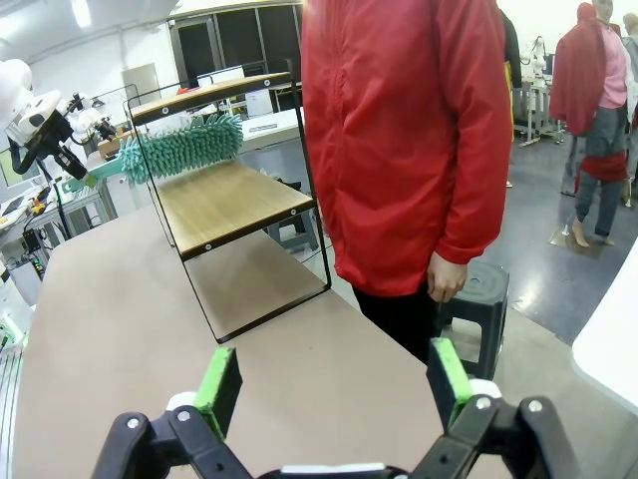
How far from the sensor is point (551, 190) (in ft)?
8.238

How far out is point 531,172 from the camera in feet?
9.402

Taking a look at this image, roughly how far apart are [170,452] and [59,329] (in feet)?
2.323

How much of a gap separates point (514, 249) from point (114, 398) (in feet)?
6.805

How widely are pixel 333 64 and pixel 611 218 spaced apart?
1.959 meters

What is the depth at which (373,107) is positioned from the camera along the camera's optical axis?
49.6 cm

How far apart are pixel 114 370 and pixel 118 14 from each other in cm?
591.6

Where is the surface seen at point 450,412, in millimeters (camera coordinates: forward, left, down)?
(104, -43, 54)

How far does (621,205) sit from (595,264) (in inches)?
42.06

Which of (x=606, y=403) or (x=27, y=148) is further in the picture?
(x=606, y=403)

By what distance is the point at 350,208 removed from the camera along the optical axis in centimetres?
61.3

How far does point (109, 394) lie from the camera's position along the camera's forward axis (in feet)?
1.439

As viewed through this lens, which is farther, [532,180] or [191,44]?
[191,44]

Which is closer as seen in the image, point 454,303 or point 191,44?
point 454,303

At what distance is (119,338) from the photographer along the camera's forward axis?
55.0cm

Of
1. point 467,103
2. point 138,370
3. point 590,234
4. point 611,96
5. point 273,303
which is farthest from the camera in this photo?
point 590,234

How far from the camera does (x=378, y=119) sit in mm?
507

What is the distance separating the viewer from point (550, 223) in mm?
2084

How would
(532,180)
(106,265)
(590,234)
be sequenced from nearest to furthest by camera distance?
(106,265), (590,234), (532,180)

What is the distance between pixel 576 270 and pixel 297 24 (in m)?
8.000

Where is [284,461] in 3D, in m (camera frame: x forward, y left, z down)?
(0.338, 0.038, 0.229)

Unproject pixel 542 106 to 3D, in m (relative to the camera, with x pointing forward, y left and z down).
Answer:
(3.670, -2.822, -1.797)

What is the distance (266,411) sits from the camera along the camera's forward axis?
400 mm
